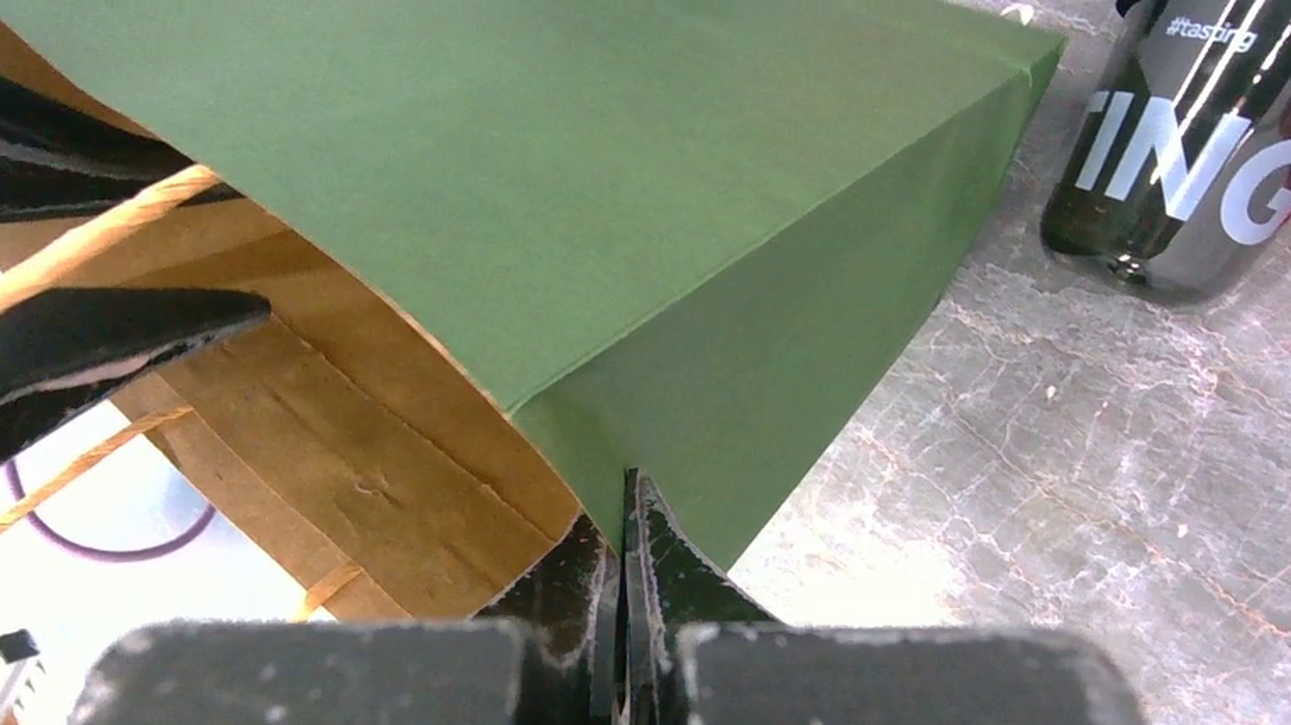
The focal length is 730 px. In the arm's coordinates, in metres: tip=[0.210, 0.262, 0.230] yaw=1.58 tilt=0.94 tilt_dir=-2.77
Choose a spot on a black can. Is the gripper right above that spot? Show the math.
Black can: pixel (1218, 127)
Where the gripper would land: (831, 430)
Error right in the image ≈ 0.129 m
Error up in the image ≈ 0.100 m
Image right, in the arm's axes = (cos(yaw), sin(yaw)) = (cos(1.58), sin(1.58)) = (-0.009, 1.000)
Image up, in the arm's axes = (-sin(yaw), cos(yaw)) = (-1.000, -0.009)
Move = error right × image right + error up × image up = 0.129 × (-0.009, 1.000) + 0.100 × (-1.000, -0.009) = (-0.101, 0.128) m
New position = tip + move = (0.210, 0.262) + (-0.101, 0.128) = (0.109, 0.390) m
Length of the move = √((-0.101)² + 0.128²) = 0.163 m
Lined up (within 0.02 m)? 0.163 ≥ 0.02, so no
